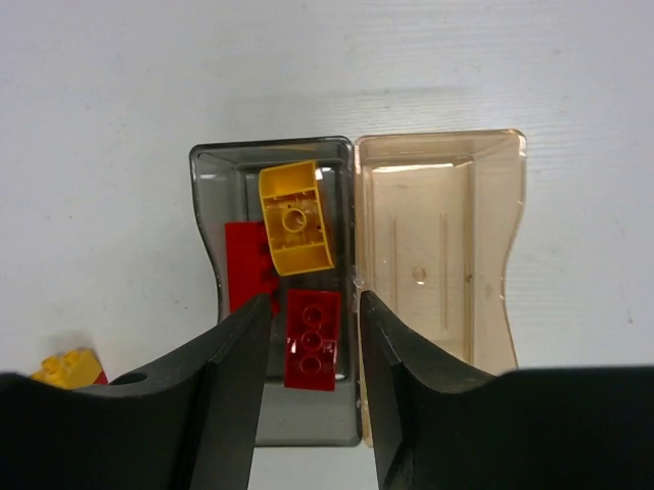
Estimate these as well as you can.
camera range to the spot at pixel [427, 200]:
0.254m.
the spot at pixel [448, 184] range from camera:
0.252m.
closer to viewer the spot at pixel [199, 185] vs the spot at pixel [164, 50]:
The spot at pixel [199, 185].
